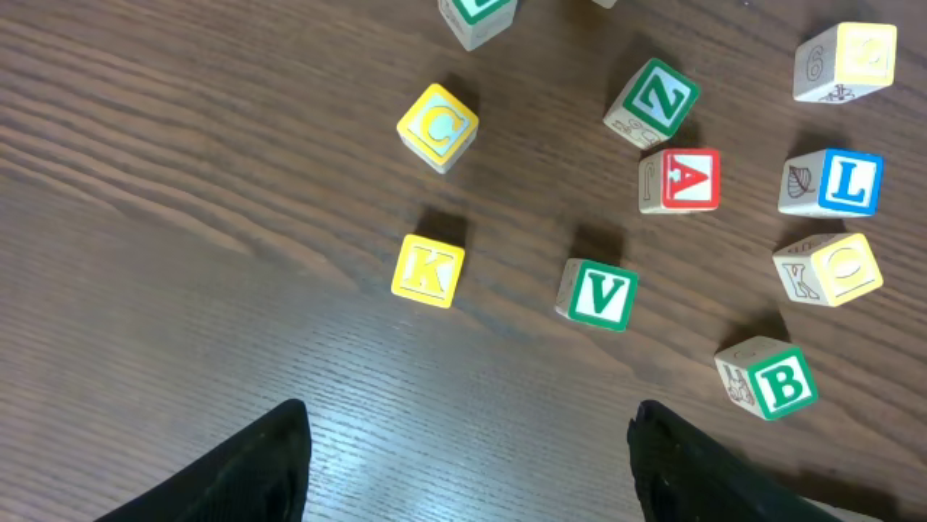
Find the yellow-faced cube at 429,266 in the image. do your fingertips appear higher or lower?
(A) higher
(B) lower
B

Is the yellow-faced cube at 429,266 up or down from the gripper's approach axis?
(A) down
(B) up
A

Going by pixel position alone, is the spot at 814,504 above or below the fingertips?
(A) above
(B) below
B

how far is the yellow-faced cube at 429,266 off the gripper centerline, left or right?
left by 2cm

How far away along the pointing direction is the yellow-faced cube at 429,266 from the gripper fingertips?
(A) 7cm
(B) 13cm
B

